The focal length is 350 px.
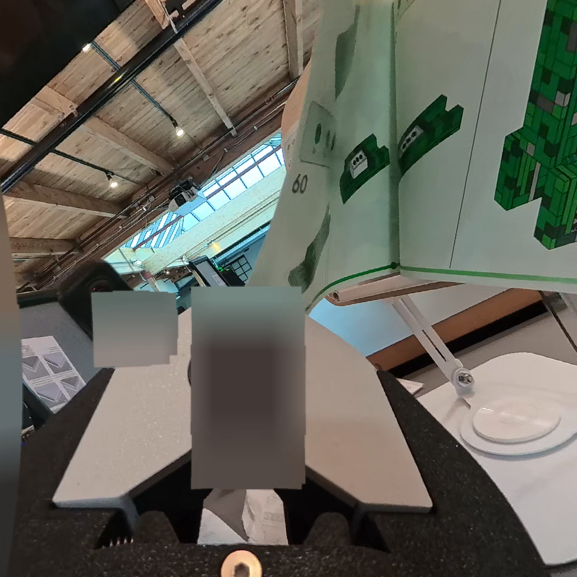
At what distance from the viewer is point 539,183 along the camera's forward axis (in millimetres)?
176

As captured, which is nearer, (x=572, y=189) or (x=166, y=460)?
(x=166, y=460)

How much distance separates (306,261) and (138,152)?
5443 mm

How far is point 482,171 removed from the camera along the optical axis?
0.642 ft

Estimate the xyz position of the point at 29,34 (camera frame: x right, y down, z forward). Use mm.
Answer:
(-1299, -1226, 1738)

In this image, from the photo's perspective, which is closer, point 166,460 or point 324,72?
point 166,460

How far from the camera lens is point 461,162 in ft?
0.67

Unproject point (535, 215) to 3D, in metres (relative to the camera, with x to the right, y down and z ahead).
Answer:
(0.106, -0.029, 0.175)

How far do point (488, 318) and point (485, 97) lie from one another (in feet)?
1.18

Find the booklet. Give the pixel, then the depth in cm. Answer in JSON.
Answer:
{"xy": [479, 146], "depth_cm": 19.8}

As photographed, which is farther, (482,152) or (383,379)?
(482,152)

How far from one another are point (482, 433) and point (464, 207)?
0.21 metres

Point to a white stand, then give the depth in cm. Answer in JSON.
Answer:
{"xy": [501, 426], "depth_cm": 30.3}

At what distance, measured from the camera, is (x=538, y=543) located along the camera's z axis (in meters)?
0.21

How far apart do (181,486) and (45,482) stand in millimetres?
25

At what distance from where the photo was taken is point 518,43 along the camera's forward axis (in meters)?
0.19

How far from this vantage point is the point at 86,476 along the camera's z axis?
0.185ft

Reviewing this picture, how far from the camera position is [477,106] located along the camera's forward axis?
200 mm

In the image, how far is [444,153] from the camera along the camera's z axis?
0.21m
